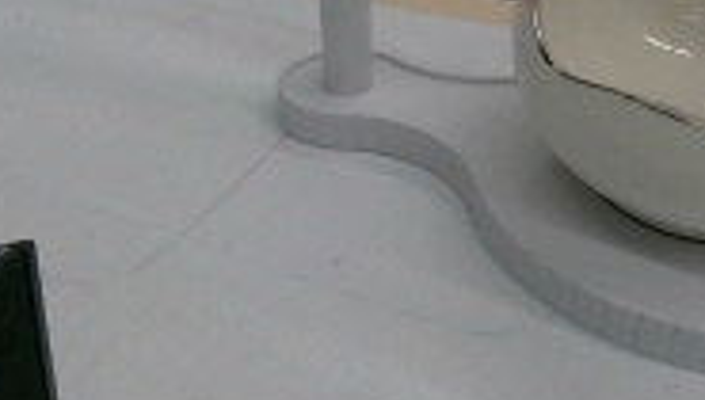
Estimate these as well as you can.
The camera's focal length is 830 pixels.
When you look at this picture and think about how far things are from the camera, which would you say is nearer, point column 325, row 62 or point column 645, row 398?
point column 645, row 398
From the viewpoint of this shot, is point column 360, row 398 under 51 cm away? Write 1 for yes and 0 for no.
1
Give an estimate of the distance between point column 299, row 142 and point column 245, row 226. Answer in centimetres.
5.6 cm
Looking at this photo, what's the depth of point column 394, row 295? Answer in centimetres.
26.0 cm
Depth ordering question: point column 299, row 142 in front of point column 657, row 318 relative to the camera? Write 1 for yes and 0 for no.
0
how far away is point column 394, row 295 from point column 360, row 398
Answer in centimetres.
4.3 cm
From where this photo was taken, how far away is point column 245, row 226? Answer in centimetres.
29.1 cm
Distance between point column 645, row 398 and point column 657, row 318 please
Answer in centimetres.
2.3 cm
